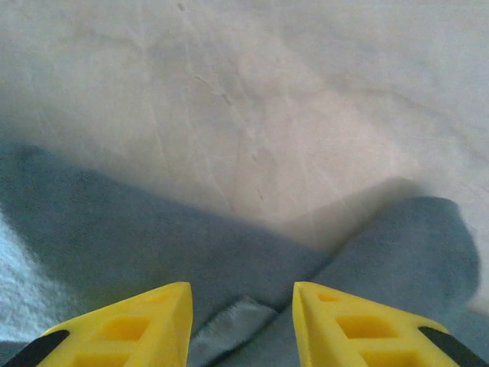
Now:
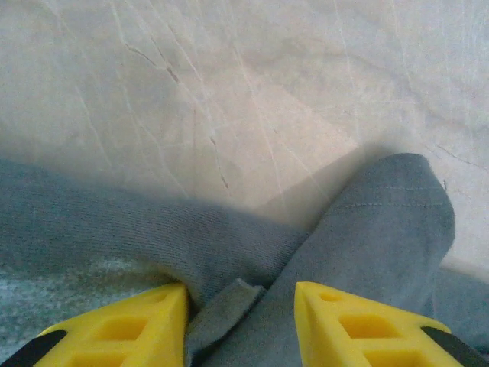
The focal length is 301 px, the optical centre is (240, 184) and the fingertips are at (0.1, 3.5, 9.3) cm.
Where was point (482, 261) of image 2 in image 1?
out of view
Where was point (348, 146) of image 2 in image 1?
[381, 176]
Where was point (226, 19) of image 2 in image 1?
[278, 56]
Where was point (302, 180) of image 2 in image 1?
[332, 202]
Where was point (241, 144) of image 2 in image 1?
[278, 163]
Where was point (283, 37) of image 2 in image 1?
[329, 73]
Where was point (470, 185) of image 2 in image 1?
out of view
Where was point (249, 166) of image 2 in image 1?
[283, 183]
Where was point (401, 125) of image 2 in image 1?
[439, 162]
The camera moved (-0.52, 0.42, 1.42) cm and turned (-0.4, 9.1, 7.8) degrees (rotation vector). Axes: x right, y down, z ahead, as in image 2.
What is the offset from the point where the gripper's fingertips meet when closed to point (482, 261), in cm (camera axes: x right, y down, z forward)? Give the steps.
Match in image 1: out of view, so can't triangulate
Estimated depth ≈ 17.5 cm
Right of the camera ≈ 14.3 cm
Down from the camera ≈ 4.6 cm
Offset = (right, down, depth) − fingertips = (14.3, 4.6, 17.5) − (0.1, 3.5, 9.3) = (14.2, 1.1, 8.2) cm
Between the fingers? no
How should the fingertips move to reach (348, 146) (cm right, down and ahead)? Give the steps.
Match in image 1: (381, 176)
Lens distortion: small
Corrected for the turn = (381, 176) rotated by (0.4, -9.1, -7.8) degrees = (324, 160)
Disparity in x = 324 − 348 = -24 px
Pixels from centre = 324 − 240 = 84 px
Depth = (focal length × move right − pixels from centre × move ahead) ÷ disparity = (301 × (-0.52) − 84 × 1.42) ÷ (-24) = (-156.52 − 119.28) ÷ (-24) = -275.8 ÷ (-24) = 11.5 cm
Right of the camera = (x − centre x) × depth ÷ focal length = (348 − 240) × 11.5 ÷ 301 = 4.1 cm
Down from the camera = (y − centre y) × depth ÷ focal length = (146 − 184) × 11.5 ÷ 301 = -1.5 cm
Offset = (right, down, depth) − fingertips = (4.1, -1.5, 11.5) − (0.1, 3.5, 9.3) = (4.0, -5.0, 2.2) cm
Between the fingers? no
